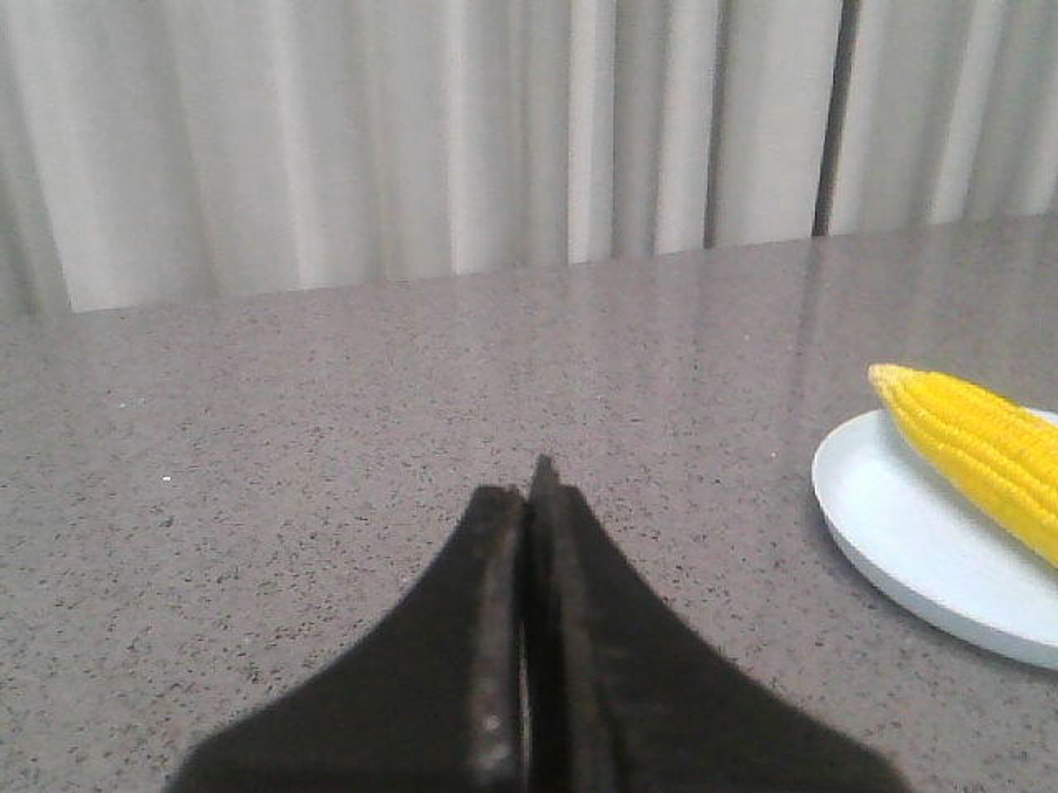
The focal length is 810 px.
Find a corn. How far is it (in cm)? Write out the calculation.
Position in the image: (986, 445)
Edges: (951, 482), (1013, 404)
Span in pixels = sqrt((1013 - 951)**2 + (482 - 404)**2) = 100 px
True span ~ 4.7 cm
Distance = focal length * true span / span in pixels = 810 * 4.7 / 100 = 38.1 cm
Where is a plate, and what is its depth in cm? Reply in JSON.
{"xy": [901, 524], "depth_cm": 37.4}
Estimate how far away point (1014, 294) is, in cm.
63.1
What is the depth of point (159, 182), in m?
0.653
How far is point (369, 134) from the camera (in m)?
0.679
